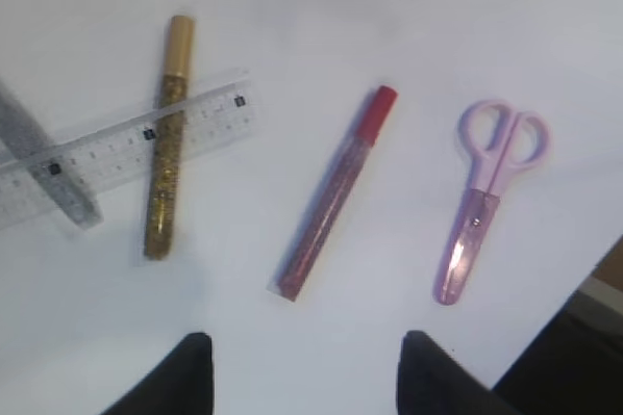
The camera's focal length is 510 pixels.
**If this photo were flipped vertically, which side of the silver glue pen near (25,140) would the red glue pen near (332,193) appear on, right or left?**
Right.

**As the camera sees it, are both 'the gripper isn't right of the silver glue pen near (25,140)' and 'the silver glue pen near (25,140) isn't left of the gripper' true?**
No.

